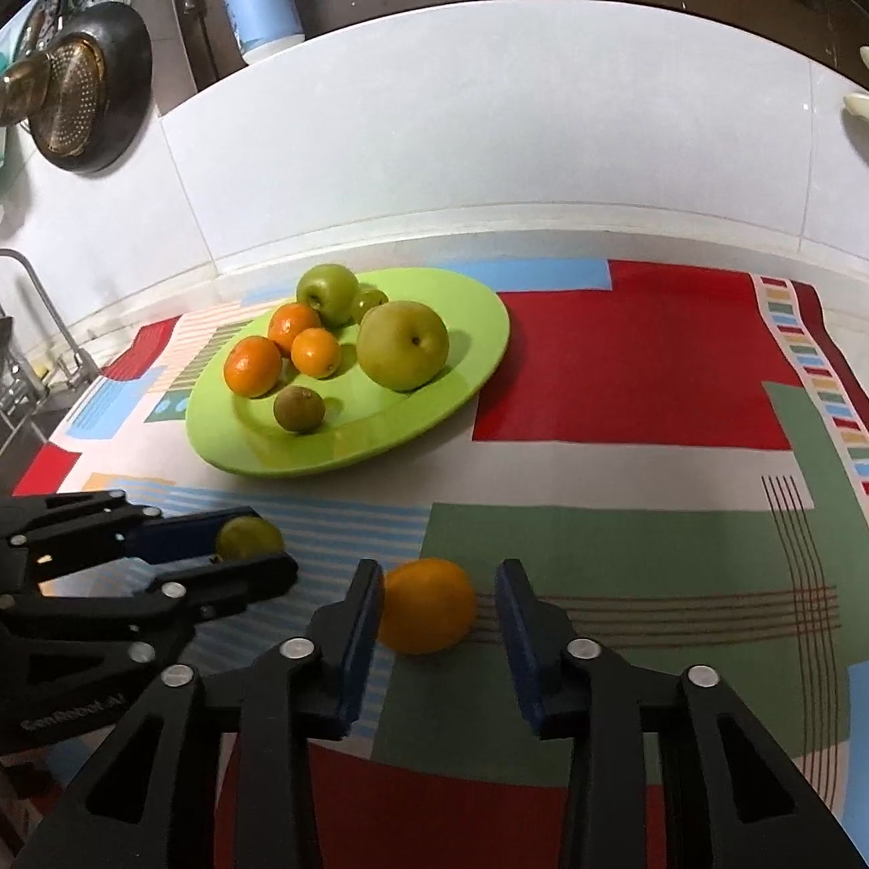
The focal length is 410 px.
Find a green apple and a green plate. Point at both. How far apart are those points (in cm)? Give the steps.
Green apple: at (401, 348), depth ≈ 19.7 cm
Green plate: at (238, 436), depth ≈ 21.7 cm
Offset in the image plane ≈ 10.5 cm
Depth offset = 21.7 - 19.7 = 2.0 cm
Total distance = √(offset in the image plane² + depth offset²) = √(10.5² + 2.0²) = 10.7 cm
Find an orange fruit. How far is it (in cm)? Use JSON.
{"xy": [431, 605], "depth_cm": 12.0}
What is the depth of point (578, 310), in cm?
25.8
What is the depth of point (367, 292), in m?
0.27
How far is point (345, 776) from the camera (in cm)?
10.8
